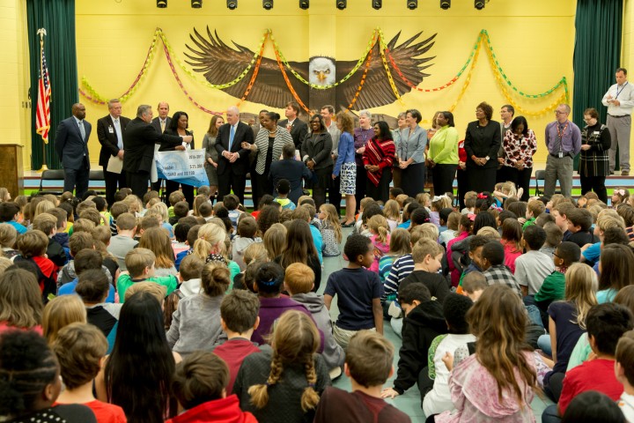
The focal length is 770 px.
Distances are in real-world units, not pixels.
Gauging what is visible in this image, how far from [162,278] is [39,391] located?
2.69 meters

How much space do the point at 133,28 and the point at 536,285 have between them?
37.8ft

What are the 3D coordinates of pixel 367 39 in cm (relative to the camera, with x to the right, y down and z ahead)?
(100, -339, 1508)

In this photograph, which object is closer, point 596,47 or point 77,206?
point 77,206

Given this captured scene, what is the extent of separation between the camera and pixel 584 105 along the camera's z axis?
47.9 feet

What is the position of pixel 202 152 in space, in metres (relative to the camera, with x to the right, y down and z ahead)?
(-1.60, -0.84, 10.77)

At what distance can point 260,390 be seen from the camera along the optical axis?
10.5ft

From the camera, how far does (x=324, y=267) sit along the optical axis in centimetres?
803

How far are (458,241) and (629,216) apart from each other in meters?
1.66

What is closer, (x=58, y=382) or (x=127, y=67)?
(x=58, y=382)

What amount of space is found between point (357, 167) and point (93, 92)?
657 centimetres

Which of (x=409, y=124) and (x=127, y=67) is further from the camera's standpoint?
(x=127, y=67)

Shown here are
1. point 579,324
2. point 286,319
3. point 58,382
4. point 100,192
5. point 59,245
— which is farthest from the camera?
point 100,192

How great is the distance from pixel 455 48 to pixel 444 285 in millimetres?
11028

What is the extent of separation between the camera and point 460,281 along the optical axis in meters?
5.61

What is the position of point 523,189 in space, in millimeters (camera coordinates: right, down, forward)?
(2964, -322, 10992)

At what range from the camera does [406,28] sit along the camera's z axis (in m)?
15.1

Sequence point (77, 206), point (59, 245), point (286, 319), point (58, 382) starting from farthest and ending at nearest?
1. point (77, 206)
2. point (59, 245)
3. point (286, 319)
4. point (58, 382)

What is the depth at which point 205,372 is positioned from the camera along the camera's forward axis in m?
2.83

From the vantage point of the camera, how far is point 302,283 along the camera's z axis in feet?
15.0

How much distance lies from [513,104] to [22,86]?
30.7 ft

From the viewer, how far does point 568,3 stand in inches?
595

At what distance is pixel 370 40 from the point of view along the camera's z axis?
15.0m
